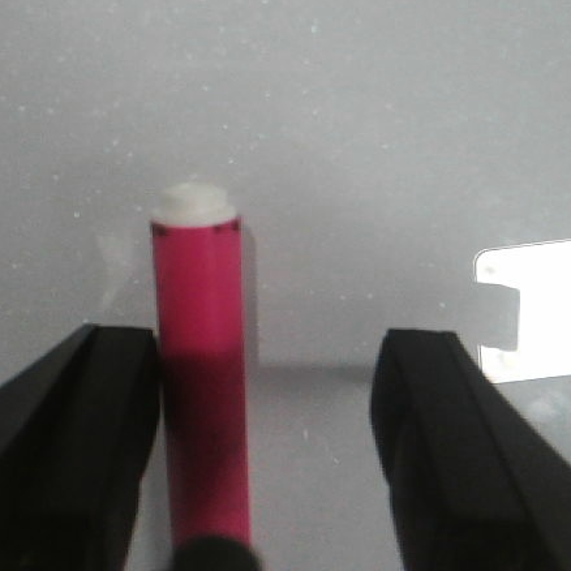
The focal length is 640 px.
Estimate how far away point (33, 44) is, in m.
0.110
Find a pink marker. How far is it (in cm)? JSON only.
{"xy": [196, 226], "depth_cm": 10.3}
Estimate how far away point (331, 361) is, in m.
0.125
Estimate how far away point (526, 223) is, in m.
0.124
